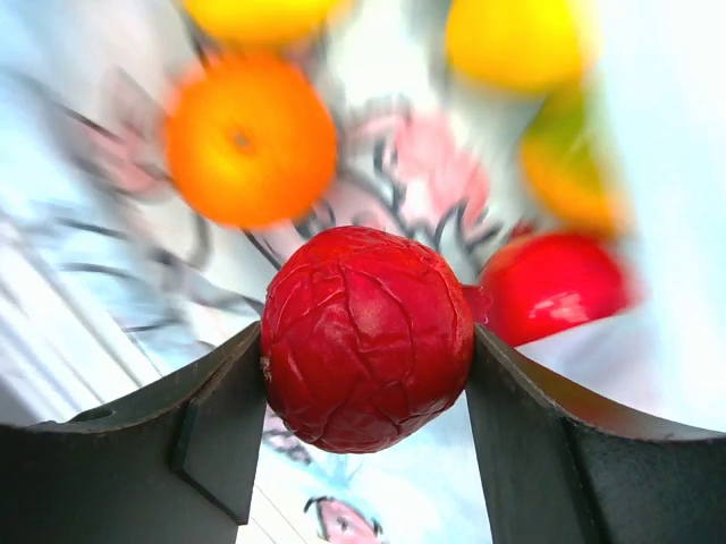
Q1. I need the width of the wrinkled red fruit. I need it in millimetres.
A1. Somewhere near 59 mm.

